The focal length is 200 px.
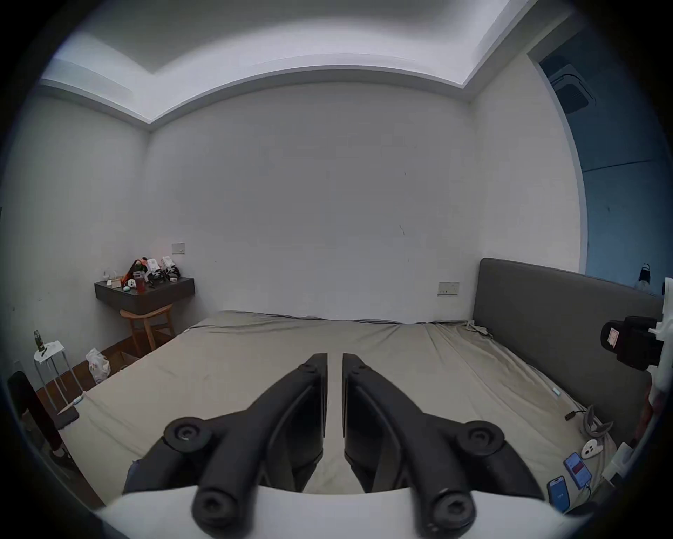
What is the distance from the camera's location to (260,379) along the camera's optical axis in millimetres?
709

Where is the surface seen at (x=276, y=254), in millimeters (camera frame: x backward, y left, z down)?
(-1358, 424, -111)

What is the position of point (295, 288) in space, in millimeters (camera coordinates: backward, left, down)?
(-1384, 290, 130)

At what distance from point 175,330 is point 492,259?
2.852m

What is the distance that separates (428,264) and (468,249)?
34.1 cm

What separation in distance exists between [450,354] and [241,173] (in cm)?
182.4

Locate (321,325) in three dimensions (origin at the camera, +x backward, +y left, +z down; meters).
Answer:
(-1.310, 0.101, 0.368)

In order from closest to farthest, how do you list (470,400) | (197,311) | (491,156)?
(470,400), (491,156), (197,311)

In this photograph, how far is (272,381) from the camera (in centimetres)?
71.1

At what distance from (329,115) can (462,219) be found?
123.3 cm

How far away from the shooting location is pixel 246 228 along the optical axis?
134.7cm

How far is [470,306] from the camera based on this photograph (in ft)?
4.278

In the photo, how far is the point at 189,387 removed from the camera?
55.9cm

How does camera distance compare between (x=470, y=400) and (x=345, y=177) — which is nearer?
(x=470, y=400)

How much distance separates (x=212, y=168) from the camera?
1294 millimetres

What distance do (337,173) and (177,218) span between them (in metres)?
1.438

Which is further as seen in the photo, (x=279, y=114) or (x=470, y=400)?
(x=279, y=114)

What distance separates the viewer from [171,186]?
132.9 centimetres

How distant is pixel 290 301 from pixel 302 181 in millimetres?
852

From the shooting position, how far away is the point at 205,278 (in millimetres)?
1430

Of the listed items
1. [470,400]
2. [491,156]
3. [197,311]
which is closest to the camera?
[470,400]

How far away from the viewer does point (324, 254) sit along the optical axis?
1334 mm

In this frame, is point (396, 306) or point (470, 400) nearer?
point (470, 400)
